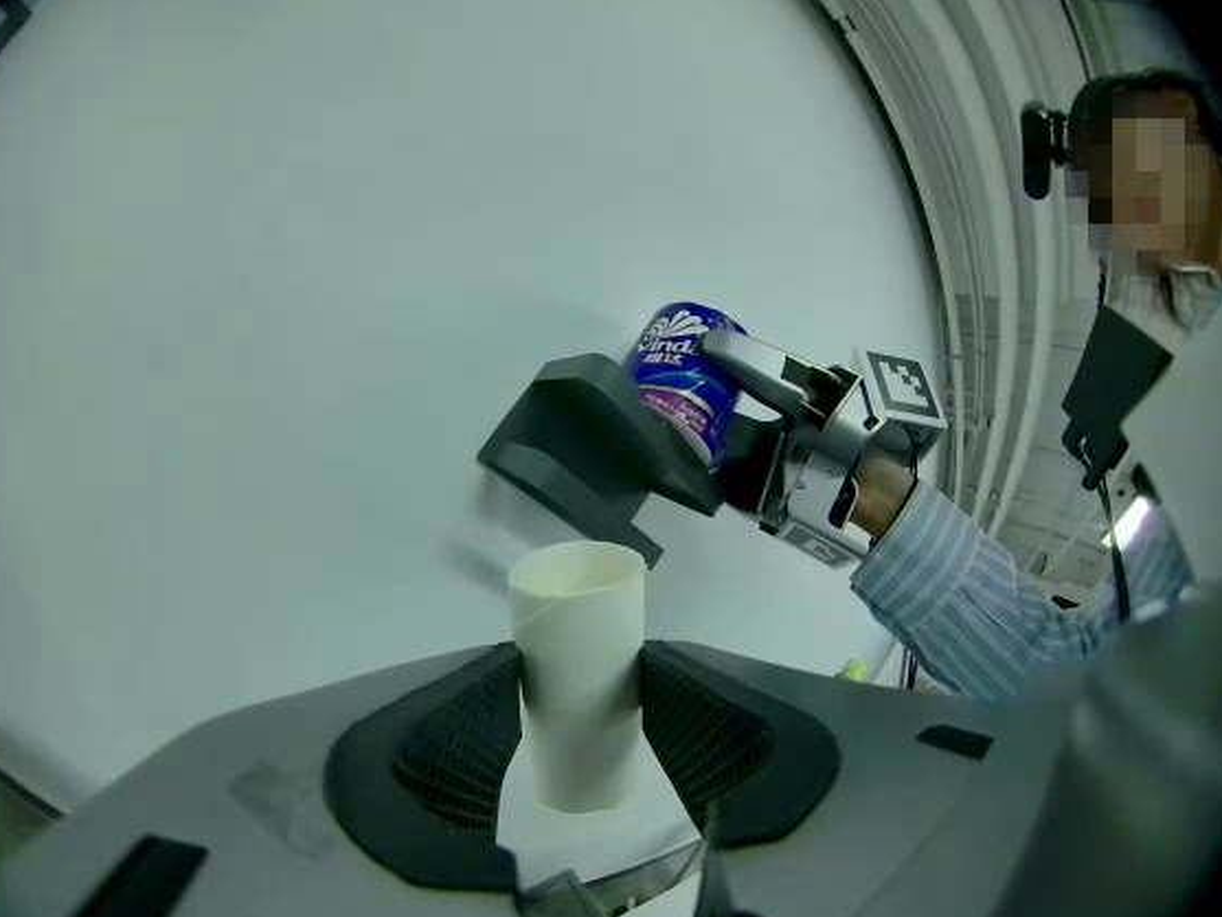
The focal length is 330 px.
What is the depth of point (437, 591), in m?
0.260
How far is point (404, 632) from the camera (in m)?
0.253
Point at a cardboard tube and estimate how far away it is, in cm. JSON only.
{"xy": [595, 643], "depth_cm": 8.5}
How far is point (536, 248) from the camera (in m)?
0.231
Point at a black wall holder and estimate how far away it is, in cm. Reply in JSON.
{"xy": [580, 439], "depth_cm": 28.7}
